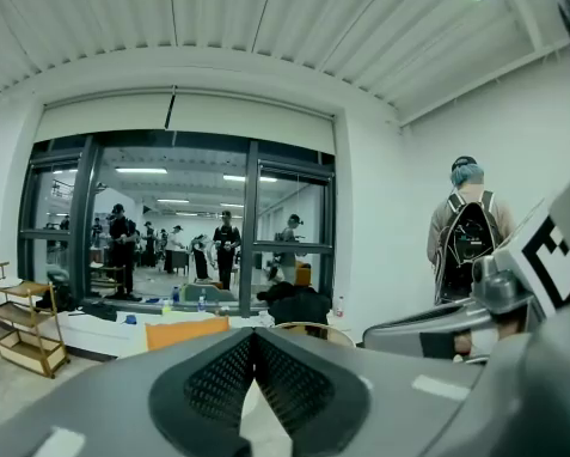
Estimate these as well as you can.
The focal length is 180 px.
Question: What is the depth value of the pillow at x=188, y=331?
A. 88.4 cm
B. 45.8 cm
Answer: A

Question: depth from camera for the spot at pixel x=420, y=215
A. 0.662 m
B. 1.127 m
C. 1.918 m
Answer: C

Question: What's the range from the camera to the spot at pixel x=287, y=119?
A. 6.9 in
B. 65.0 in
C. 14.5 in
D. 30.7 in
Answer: B

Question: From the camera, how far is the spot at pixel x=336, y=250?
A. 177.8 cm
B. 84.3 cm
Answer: A

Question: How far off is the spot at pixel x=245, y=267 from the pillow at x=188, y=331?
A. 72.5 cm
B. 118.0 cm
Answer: A

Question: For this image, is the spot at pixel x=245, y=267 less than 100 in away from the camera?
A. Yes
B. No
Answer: A

